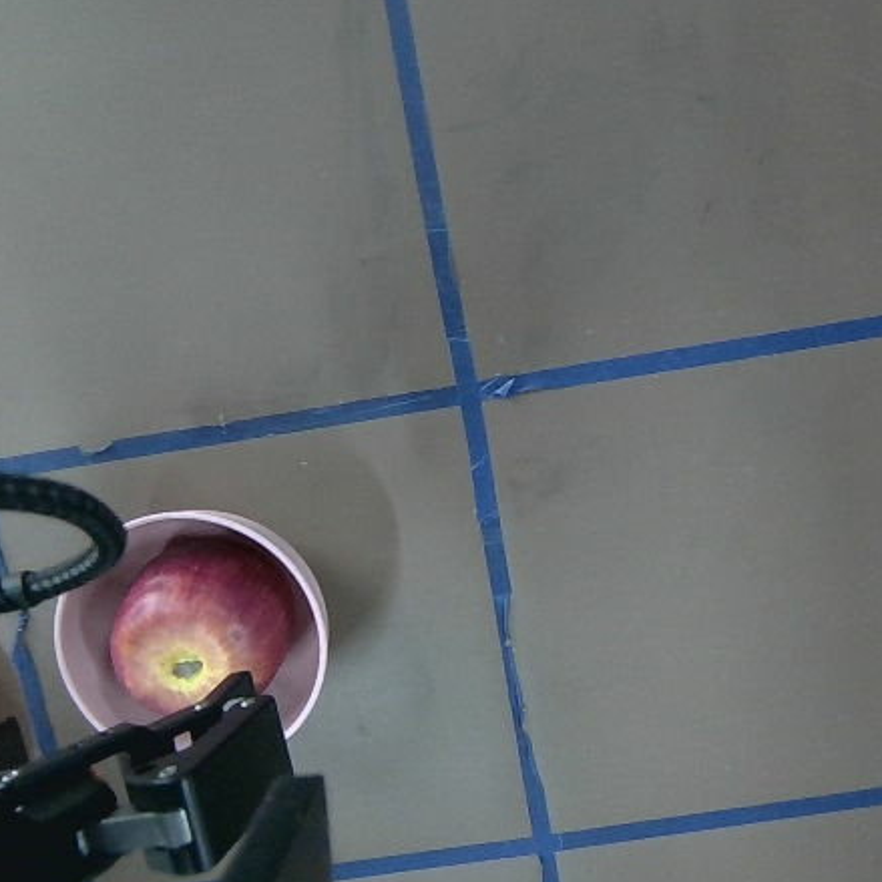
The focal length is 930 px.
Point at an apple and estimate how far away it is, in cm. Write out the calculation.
Pixel: (203, 615)
Opposite edges: (113, 625), (290, 625)
Apparent size = 290 - 113 = 177 px
Actual size: about 7.3 cm
Depth = focal length * actual size / apparent size = 930 * 7.3 / 177 = 38.4 cm
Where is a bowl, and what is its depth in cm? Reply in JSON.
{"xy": [87, 609], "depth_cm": 42.3}
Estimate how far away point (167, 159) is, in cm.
42.0
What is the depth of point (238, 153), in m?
0.420
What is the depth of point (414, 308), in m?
0.432
